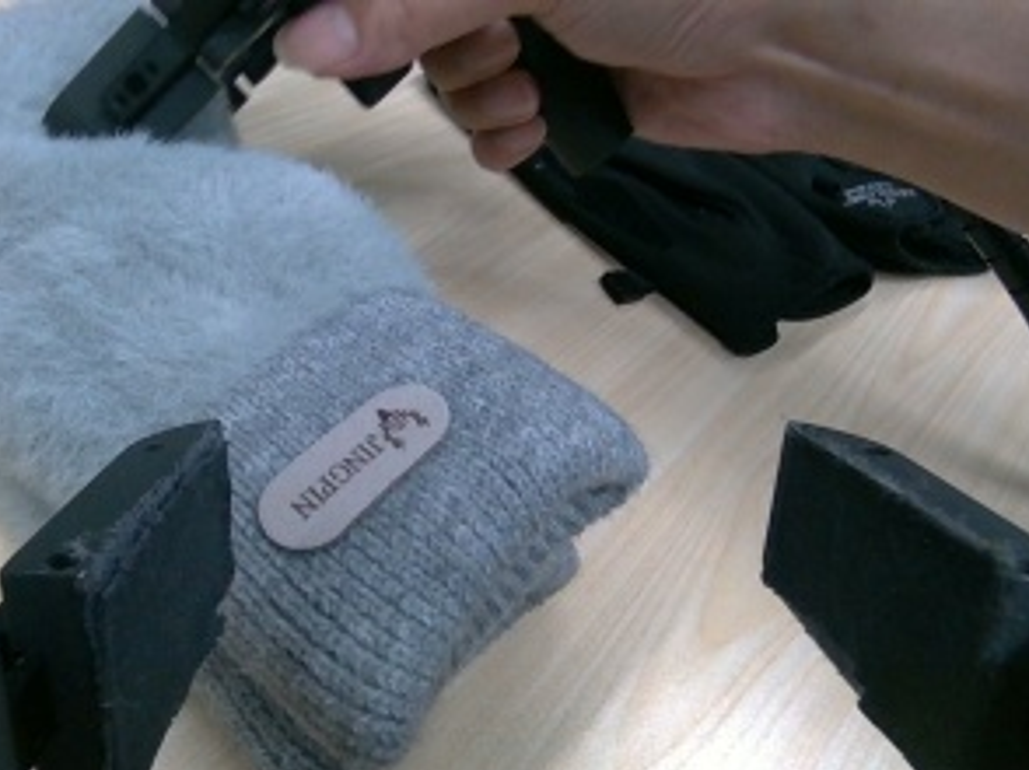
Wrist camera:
Query: To drag the glove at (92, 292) toward the centre of the photo, which way should it be pulled, right or left?
Result: right
Query: If the glove were pushed sideways toward the image's nearest edge, would it go right or left?
Result: left
